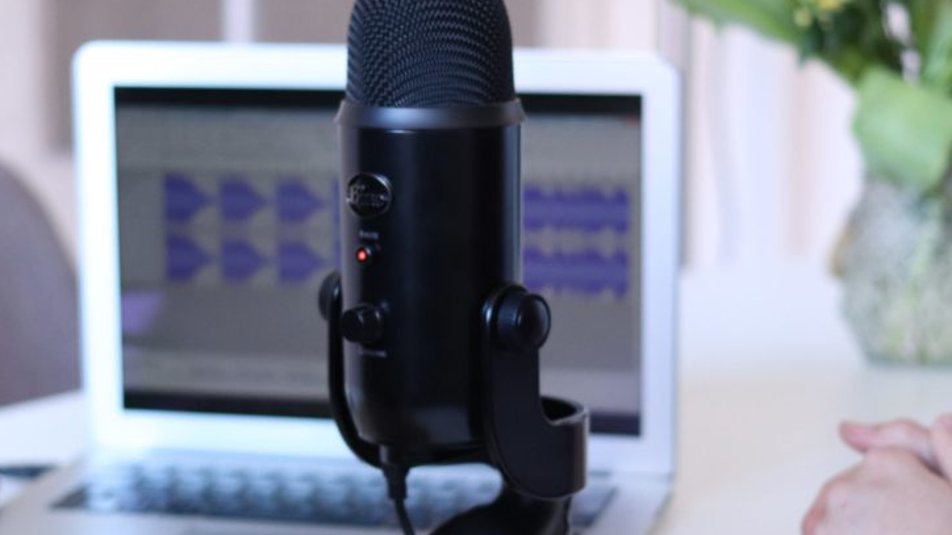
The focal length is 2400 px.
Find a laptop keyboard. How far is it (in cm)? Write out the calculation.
Pixel: (295, 494)
Edge pixels: (62, 498), (606, 502)
Size in the image = √((606 − 62)² + (502 − 498)²) = 544 px
Physical size ≈ 27.2 cm
Depth = focal length × physical size / size in the image = 2400 × 27.2 / 544 = 120.0 cm
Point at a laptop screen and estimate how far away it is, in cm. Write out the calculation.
Pixel: (280, 245)
Edge pixels: (122, 245), (639, 253)
Size in the image = √((639 − 122)² + (253 − 245)²) = 517 px
Physical size ≈ 27.4 cm
Depth = focal length × physical size / size in the image = 2400 × 27.4 / 517 = 127.2 cm
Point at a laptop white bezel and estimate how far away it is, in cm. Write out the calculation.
Pixel: (332, 74)
Edge pixels: (84, 226), (673, 247)
Size in the image = √((673 − 84)² + (247 − 226)²) = 589 px
Physical size ≈ 31.1 cm
Depth = focal length × physical size / size in the image = 2400 × 31.1 / 589 = 126.7 cm
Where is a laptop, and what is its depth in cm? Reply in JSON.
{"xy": [257, 321], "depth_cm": 128.1}
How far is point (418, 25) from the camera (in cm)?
90.2
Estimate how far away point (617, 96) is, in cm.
122.9
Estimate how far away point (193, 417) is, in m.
1.29
